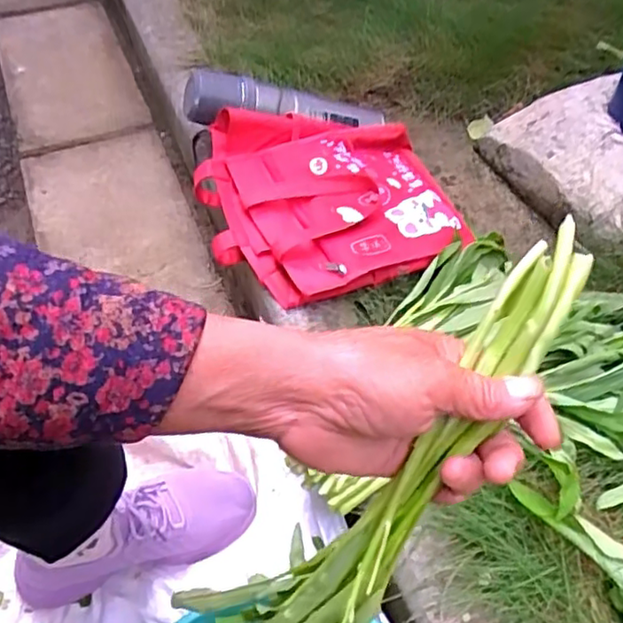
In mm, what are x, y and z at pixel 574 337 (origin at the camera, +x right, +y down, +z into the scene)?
(262, 25, 641)

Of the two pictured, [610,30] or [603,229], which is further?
[610,30]

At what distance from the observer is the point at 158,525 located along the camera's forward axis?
63.8 centimetres

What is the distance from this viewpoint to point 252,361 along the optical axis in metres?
0.275

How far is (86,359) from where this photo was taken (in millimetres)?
259

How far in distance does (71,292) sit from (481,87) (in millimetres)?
916

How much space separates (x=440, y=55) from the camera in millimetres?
1013

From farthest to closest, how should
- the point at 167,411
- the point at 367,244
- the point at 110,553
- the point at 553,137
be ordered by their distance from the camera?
the point at 553,137 → the point at 367,244 → the point at 110,553 → the point at 167,411

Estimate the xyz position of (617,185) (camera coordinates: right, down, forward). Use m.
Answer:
(0.393, -0.162, 0.822)

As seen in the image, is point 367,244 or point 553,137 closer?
point 367,244

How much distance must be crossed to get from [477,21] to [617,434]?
0.820 meters

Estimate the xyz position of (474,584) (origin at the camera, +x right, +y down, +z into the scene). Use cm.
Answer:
(13.4, 22.4, 53.4)

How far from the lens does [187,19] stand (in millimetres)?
1064

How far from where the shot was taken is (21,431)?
10.36 inches

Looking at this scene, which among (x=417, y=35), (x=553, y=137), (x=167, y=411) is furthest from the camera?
(x=417, y=35)

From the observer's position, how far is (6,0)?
1594mm

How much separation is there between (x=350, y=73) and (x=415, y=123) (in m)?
0.129

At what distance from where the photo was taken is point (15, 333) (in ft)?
0.831

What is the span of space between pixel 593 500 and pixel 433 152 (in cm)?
58.3

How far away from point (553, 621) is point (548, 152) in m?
0.597

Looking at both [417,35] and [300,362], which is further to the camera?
[417,35]

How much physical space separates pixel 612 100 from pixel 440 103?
0.843ft

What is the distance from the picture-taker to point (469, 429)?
312 mm
